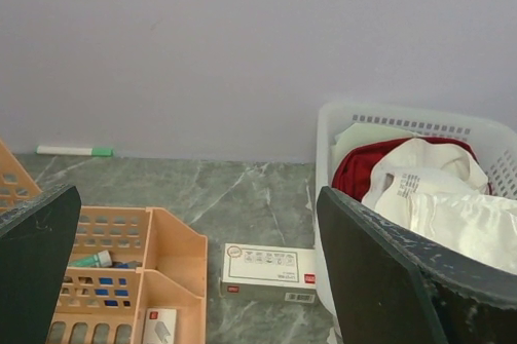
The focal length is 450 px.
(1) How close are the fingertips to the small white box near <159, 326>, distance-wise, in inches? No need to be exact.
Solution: It's 13 inches.
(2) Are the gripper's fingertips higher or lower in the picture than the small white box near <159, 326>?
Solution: The gripper's fingertips are higher in the picture.
